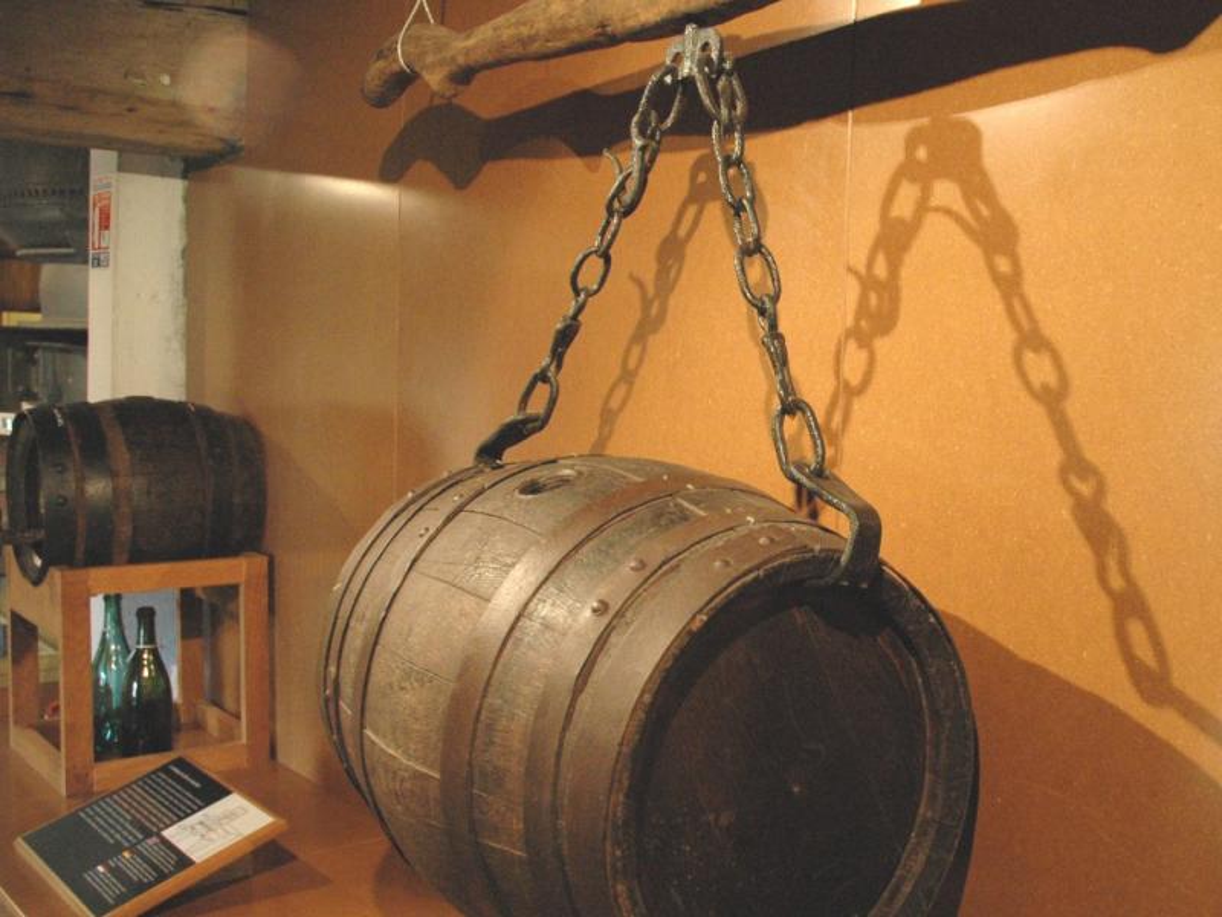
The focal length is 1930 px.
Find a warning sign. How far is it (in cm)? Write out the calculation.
Position in the image: (100, 222)
Opposite edges: (96, 266), (103, 176)
Span in the image = sqrt((103 - 96)^2 + (266 - 176)^2) = 90 px
True span ≈ 16.8 cm
Distance from the camera = focal length * true span / span in the image = 1930 * 16.8 / 90 = 360.3 cm
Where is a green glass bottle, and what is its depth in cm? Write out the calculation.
Position in the image: (109, 680)
Opposite edges: (104, 760), (115, 595)
Span in the image = sqrt((115 - 104)^2 + (760 - 595)^2) = 165 px
True span ≈ 28.2 cm
Distance from the camera = focal length * true span / span in the image = 1930 * 28.2 / 165 = 329.9 cm
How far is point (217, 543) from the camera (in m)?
3.116
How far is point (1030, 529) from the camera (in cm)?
186.5
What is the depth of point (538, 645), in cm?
170.6
